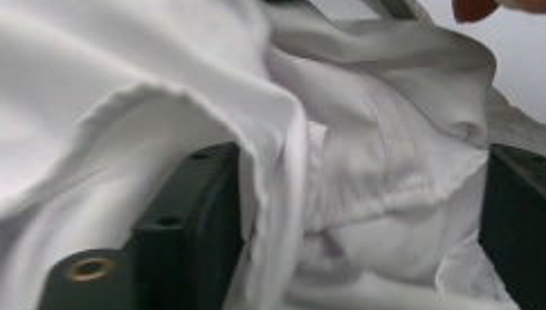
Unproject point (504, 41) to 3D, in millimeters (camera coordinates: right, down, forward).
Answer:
(146, -72, 296)

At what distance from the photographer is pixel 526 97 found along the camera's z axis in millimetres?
255

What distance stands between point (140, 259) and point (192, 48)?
0.063 metres

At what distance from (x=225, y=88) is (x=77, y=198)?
0.173 feet

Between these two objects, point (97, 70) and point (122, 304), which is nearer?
point (122, 304)

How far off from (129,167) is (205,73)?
1.44 inches

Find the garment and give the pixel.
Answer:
(41,99)

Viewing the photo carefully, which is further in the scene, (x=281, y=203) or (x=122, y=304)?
(x=281, y=203)

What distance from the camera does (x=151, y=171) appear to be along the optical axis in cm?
13.3

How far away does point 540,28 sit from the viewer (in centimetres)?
31.0

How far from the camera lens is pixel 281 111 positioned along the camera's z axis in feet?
0.378

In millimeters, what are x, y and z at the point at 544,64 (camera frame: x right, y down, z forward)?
(164, -55, 280)

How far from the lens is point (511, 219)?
0.270ft

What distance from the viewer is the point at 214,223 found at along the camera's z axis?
3.13 inches

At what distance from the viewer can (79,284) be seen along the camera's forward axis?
0.209 ft

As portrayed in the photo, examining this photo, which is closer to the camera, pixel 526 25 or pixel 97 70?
pixel 97 70

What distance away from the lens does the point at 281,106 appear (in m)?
0.115
